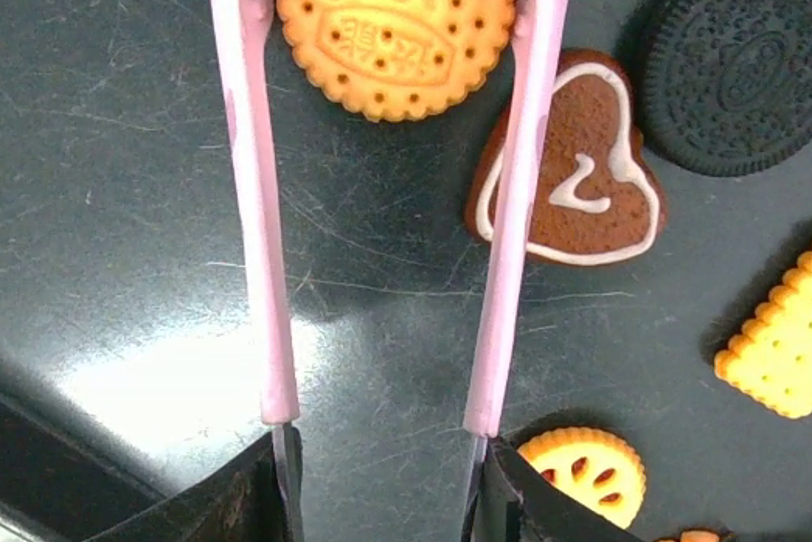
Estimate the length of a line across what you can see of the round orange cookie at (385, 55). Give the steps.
True span ≈ 4.2 cm
Edge pixels: (294, 55), (497, 55)
Apparent span = 497 - 294 = 203 px
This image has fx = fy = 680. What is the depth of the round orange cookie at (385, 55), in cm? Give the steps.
Distance from the camera = focal length · true span / apparent span = 680 · 4.2 / 203 = 14.1 cm
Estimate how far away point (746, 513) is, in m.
0.215
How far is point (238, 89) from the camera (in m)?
0.117
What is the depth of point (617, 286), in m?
0.177
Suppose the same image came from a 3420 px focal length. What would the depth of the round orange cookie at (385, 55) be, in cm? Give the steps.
Distance from the camera = focal length · true span / apparent span = 3420 · 4.2 / 203 = 70.8 cm
